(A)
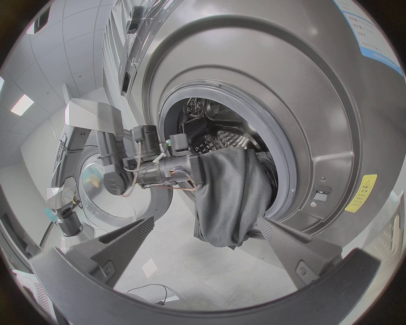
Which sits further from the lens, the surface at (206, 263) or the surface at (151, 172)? surface at (206, 263)
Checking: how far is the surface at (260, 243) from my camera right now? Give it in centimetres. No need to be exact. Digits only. 25
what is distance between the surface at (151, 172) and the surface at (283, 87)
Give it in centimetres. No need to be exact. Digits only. 23
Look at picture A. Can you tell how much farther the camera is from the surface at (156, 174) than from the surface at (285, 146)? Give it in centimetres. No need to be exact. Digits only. 11
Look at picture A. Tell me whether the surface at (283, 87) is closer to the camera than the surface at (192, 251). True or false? true
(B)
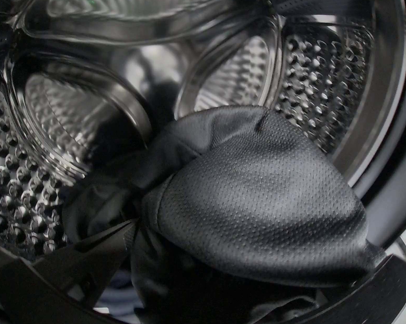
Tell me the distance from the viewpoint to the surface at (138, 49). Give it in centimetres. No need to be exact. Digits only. 11
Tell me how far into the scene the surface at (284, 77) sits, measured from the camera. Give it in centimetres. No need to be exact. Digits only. 23
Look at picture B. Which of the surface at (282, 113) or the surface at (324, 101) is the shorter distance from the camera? surface at (324, 101)
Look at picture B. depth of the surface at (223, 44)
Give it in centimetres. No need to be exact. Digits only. 16
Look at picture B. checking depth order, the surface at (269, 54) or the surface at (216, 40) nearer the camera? surface at (216, 40)
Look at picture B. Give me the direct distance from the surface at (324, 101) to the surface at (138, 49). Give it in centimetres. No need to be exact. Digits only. 29
